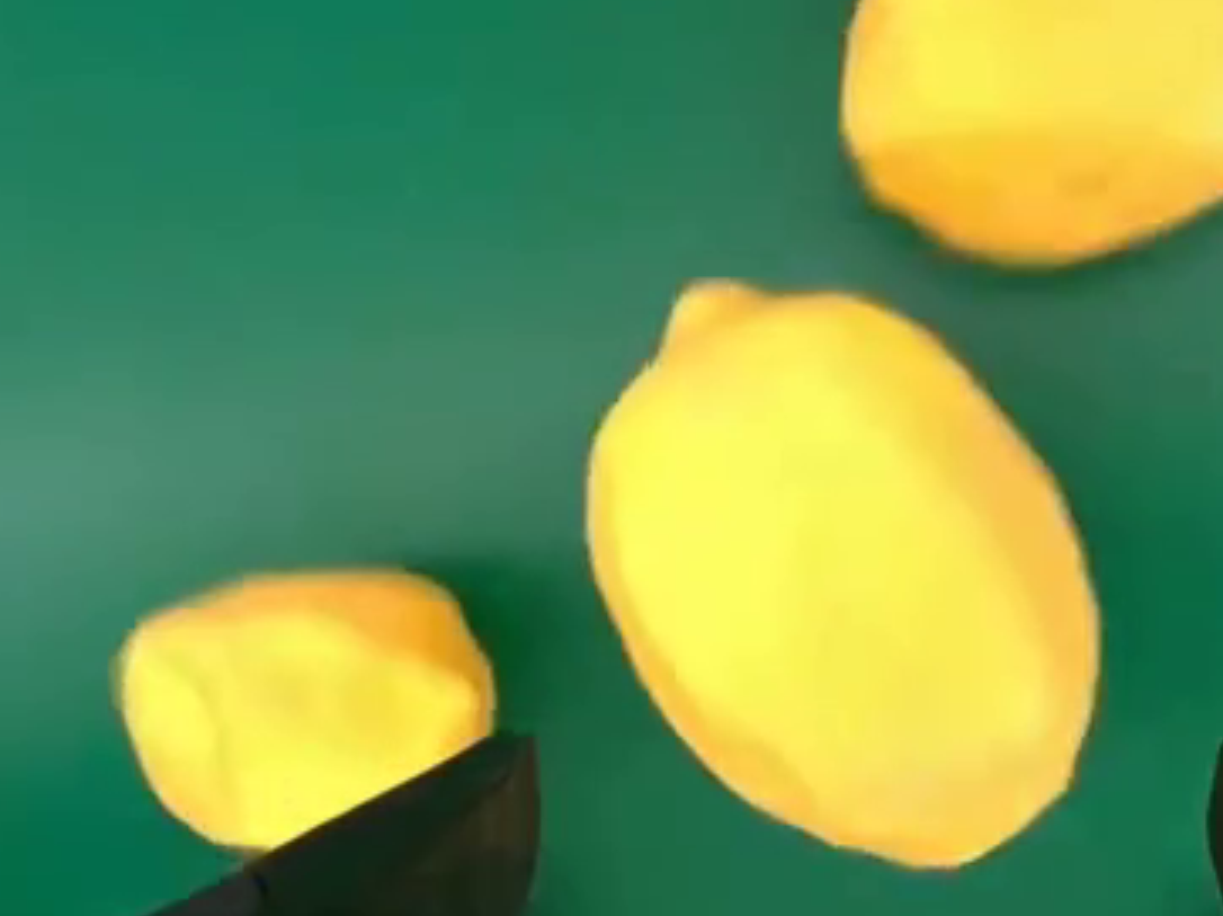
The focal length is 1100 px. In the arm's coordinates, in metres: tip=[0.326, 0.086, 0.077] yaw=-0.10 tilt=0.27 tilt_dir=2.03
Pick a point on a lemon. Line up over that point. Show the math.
Lemon: at (839, 579)
Going straight down, the gripper lands at: (857, 715)
Error right in the picture ≈ -0.003 m
Error up in the picture ≈ 0.018 m
Picture right, in the arm's axes = (cos(yaw), sin(yaw)) = (cos(-0.10), sin(-0.10)) = (0.995, -0.100)
Picture up, in the arm's axes = (-sin(yaw), cos(yaw)) = (0.100, 0.995)
Move = error right × picture right + error up × picture up = -0.003 × (0.995, -0.100) + 0.018 × (0.100, 0.995) = (-0.001, 0.018) m
Goal = tip + move = (0.326, 0.086) + (-0.001, 0.018) = (0.325, 0.104) m
Length of the move = √((-0.001)² + 0.018²) = 0.018 m
Lined up already (within 0.02 m)? 0.018 < 0.02, so yes
